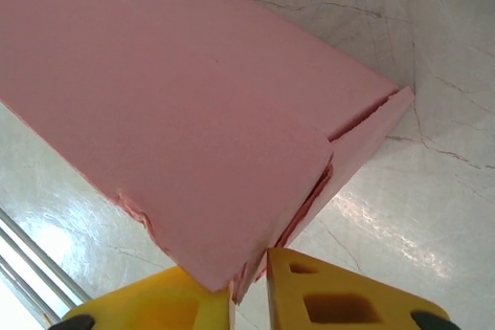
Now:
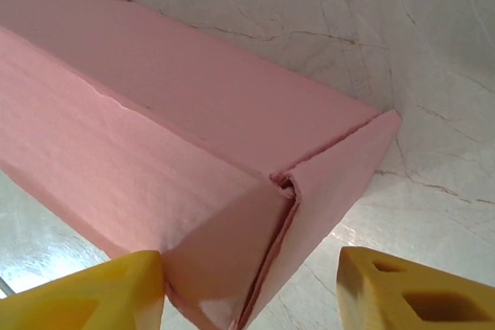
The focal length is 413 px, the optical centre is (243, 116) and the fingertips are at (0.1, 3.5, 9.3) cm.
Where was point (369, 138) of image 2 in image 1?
[387, 116]
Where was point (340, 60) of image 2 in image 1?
[366, 31]
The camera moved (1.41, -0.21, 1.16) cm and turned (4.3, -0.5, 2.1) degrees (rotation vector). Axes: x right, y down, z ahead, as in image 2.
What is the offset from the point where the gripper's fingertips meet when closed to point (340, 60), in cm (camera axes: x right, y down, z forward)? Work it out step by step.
Match in image 1: (366, 31)
Lens distortion: small
Corrected for the turn = (366, 31) rotated by (-4.3, 0.5, -2.1) degrees = (366, 58)
Shift in x = 366 − 340 = 26 px
Pixels from centre = 366 − 243 = 123 px
Depth = (focal length × move right − pixels from centre × move ahead) / shift = (413 × 1.41 − 123 × 1.16) / 26 = (582.33 − 142.68) / 26 = 439.65 / 26 = 16.9 cm
Right of the camera = (x − centre x) × depth / focal length = (340 − 243) × 16.9 / 413 = 4.0 cm
Down from the camera = (y − centre y) × depth / focal length = (60 − 116) × 16.9 / 413 = -2.3 cm
Offset = (right, down, depth) − fingertips = (4.0, -2.3, 16.9) − (0.1, 3.5, 9.3) = (3.9, -5.8, 7.6) cm
Between the fingers? no
